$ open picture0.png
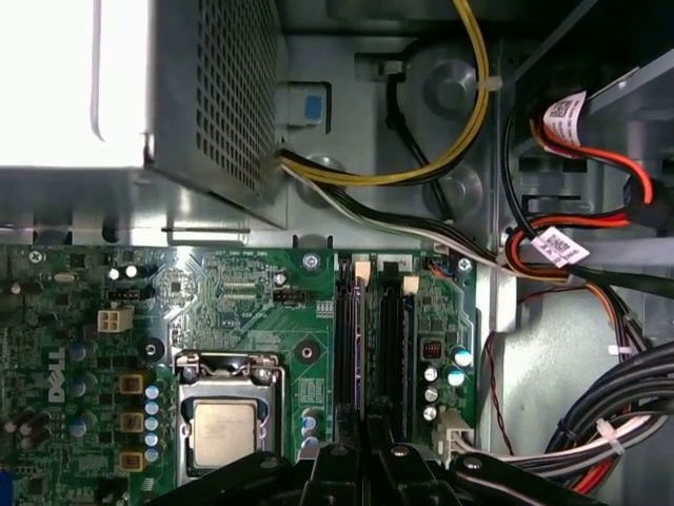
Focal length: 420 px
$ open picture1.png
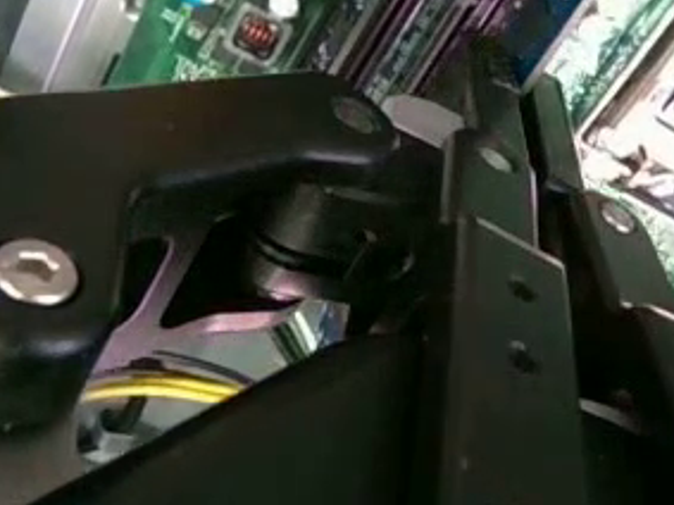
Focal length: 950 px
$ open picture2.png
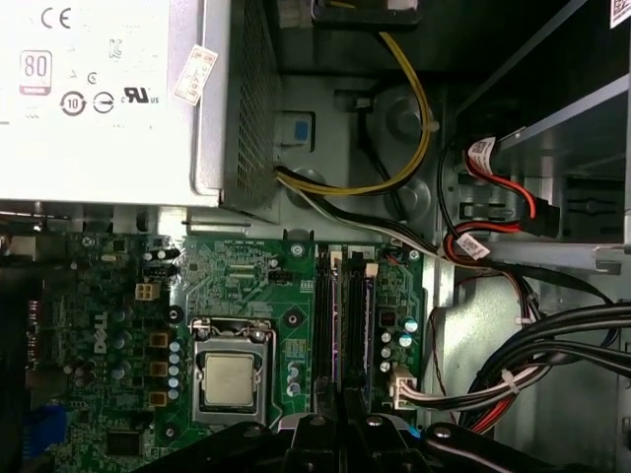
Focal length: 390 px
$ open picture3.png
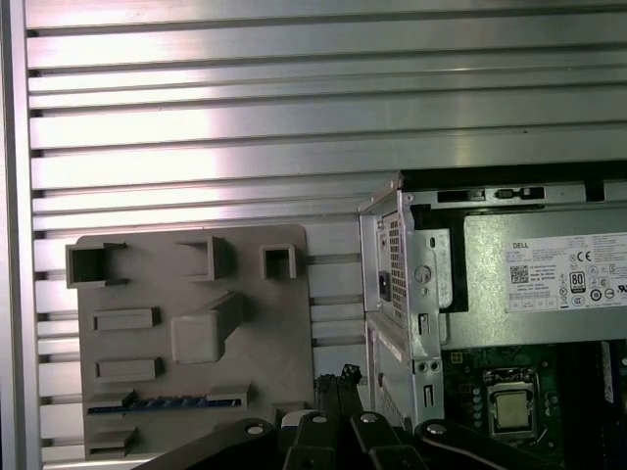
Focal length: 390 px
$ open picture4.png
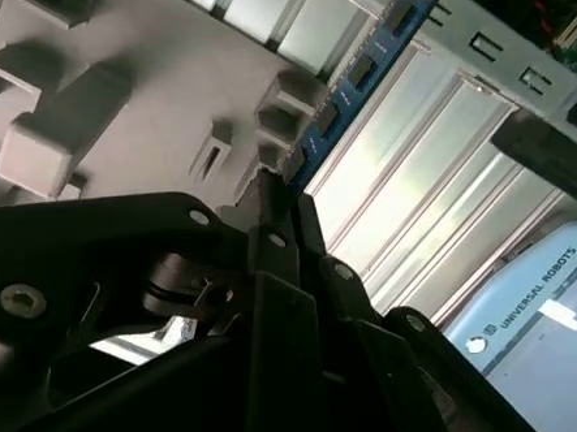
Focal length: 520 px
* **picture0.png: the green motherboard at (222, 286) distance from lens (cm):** 19.9
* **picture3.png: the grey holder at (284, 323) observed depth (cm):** 36.9
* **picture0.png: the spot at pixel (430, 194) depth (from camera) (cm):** 20.8
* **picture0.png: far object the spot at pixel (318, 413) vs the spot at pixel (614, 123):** spot at pixel (318, 413)
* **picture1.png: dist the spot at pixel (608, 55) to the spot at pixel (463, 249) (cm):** 10.9
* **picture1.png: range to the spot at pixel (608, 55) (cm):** 18.7
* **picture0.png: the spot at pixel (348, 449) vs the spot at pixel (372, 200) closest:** spot at pixel (348, 449)
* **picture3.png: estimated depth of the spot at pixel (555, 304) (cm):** 22.1
